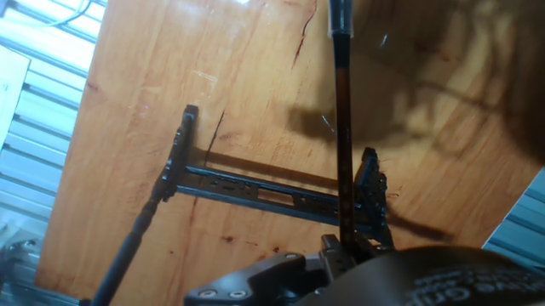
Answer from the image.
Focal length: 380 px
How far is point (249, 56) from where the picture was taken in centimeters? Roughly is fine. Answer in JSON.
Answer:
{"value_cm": 47}
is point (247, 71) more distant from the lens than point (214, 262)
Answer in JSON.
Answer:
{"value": false}
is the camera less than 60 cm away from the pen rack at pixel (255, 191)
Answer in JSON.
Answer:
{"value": true}
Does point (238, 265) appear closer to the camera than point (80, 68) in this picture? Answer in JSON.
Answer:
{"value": false}
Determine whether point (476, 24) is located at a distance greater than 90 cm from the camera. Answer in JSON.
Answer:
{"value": false}
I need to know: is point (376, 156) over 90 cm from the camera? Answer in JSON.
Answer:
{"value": false}
